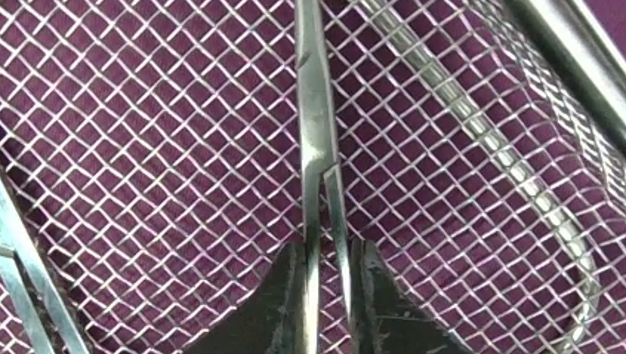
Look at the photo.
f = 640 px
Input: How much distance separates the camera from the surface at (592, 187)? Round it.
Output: about 0.14 metres
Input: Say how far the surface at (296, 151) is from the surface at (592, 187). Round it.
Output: about 0.07 metres
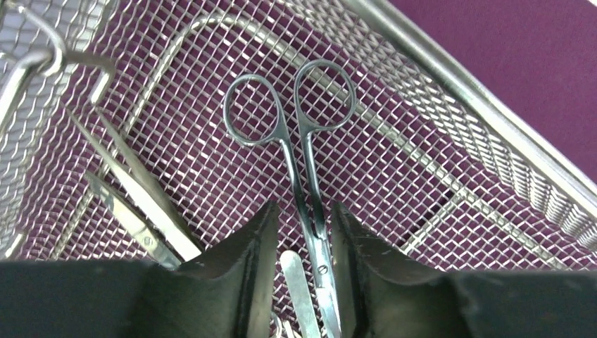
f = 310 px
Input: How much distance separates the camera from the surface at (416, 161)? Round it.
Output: about 0.15 metres
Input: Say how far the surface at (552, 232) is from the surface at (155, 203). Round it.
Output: about 0.20 metres
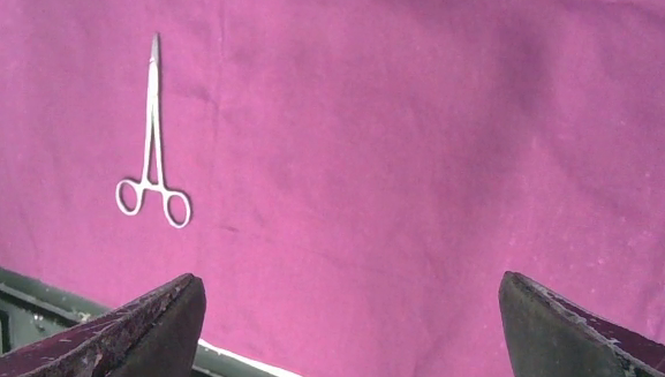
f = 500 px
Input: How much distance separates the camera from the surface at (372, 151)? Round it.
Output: about 0.32 metres
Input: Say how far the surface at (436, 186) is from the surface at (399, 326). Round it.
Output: about 0.10 metres
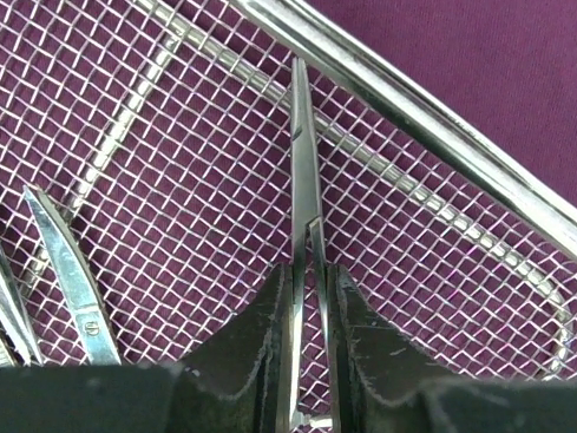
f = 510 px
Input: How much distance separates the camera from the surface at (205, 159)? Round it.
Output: about 0.15 metres
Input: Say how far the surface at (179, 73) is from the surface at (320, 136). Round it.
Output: about 0.04 metres
